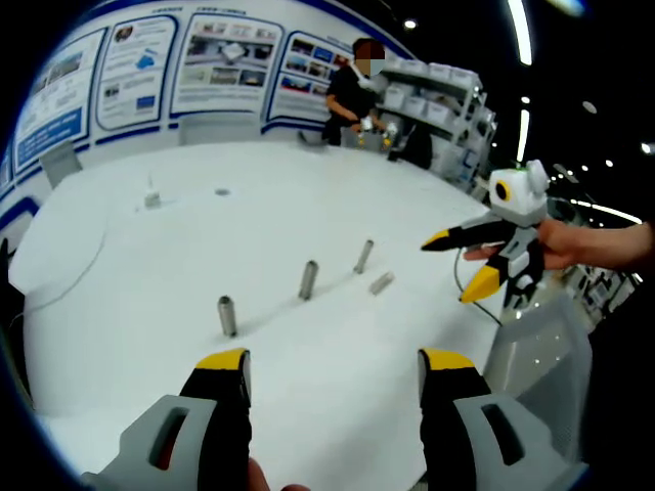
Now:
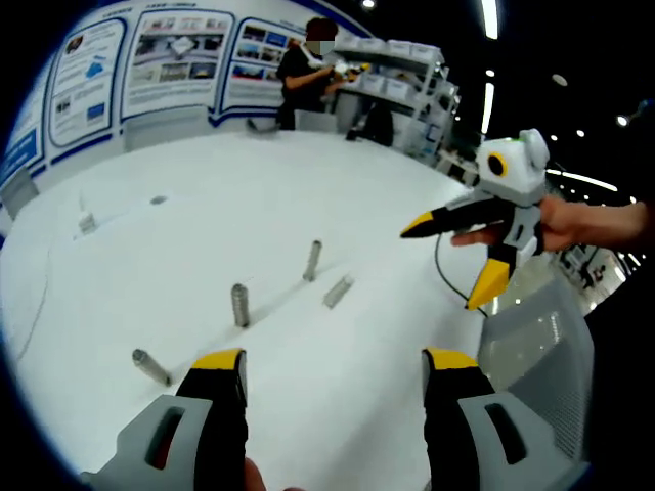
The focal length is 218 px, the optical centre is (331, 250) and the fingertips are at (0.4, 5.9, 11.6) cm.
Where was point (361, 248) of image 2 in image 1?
[400, 253]
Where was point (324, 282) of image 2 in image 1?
[370, 275]
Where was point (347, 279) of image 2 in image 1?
[389, 275]
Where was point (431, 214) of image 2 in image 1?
[447, 232]
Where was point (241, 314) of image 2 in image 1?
[307, 287]
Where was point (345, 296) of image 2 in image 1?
[386, 289]
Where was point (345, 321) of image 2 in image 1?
[384, 310]
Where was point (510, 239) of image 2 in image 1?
[504, 252]
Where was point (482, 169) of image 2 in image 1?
[491, 194]
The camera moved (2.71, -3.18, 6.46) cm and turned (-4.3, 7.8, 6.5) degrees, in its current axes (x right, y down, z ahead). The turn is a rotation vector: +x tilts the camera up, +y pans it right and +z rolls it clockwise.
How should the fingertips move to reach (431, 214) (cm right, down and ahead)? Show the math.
Same point in image 1: (447, 232)
Lens distortion: too large to triangulate
Depth ≈ 24.3 cm
Right of the camera ≈ 12.2 cm
Down from the camera ≈ -4.4 cm
Offset = (right, down, depth) - fingertips = (12.2, -4.4, 24.3) - (0.4, 5.9, 11.6) = (11.8, -10.3, 12.7) cm
Between the fingers? no
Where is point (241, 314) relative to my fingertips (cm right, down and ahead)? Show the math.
Same point in image 1: (307, 287)
Lens distortion: too large to triangulate
Depth ≈ 19.1 cm
Right of the camera ≈ -8.7 cm
Down from the camera ≈ 6.2 cm
Offset = (right, down, depth) - fingertips = (-8.7, 6.2, 19.1) - (0.4, 5.9, 11.6) = (-9.1, 0.3, 7.5) cm
Between the fingers? no
